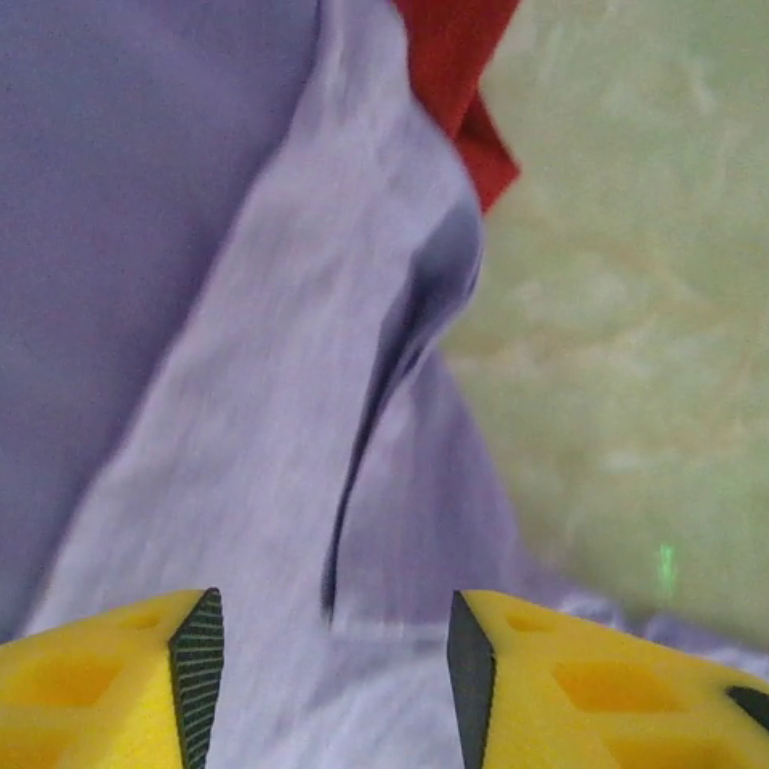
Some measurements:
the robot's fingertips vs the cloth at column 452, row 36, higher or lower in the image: lower
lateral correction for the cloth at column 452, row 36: right
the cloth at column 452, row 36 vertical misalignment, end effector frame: up: 0.07 m
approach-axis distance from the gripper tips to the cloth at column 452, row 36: 0.10 m
